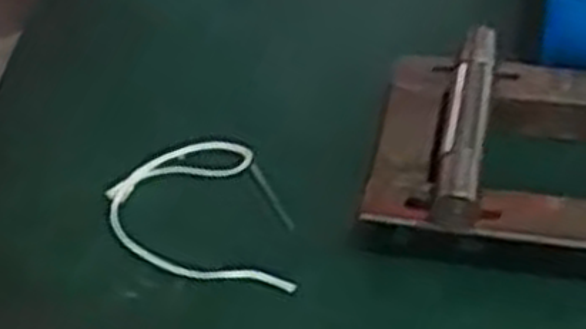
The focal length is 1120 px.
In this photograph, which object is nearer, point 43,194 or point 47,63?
point 43,194

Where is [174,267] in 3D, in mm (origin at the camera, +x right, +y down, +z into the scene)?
(-60, 52, 572)

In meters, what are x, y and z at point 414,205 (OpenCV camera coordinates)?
(0.059, 0.020, 0.545)

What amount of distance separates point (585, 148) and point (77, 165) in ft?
0.919

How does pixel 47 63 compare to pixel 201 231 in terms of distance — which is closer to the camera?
pixel 201 231

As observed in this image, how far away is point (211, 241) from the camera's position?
0.580 metres

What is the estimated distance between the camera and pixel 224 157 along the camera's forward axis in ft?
2.052

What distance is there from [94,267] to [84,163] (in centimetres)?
7.3

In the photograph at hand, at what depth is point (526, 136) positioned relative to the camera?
605mm

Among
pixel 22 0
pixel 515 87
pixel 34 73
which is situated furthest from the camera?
pixel 22 0

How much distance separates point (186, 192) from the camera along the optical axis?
608 millimetres

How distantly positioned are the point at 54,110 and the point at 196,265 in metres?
0.159

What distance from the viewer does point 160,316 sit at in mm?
552

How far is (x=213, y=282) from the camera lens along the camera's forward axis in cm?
56.3

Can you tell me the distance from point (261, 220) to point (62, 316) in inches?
4.45

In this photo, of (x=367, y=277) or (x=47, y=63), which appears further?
(x=47, y=63)

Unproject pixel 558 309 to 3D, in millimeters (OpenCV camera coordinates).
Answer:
(127, 70, 538)

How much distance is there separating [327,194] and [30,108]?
0.639 ft

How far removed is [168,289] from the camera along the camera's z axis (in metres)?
0.565

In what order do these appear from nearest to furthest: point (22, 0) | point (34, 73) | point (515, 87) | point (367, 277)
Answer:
point (367, 277) → point (515, 87) → point (34, 73) → point (22, 0)

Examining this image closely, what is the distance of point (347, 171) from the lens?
0.600 meters

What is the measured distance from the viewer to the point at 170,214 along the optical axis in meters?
0.594

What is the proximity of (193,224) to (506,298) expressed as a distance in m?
0.166
